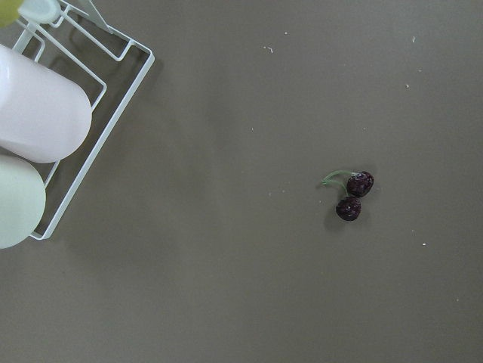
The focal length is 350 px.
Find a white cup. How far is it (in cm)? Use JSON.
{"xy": [46, 113], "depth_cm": 24.7}
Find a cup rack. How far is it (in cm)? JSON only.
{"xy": [44, 30], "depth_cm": 35.1}
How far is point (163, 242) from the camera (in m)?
0.37
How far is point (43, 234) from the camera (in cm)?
36.6
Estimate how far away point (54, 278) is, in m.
0.36
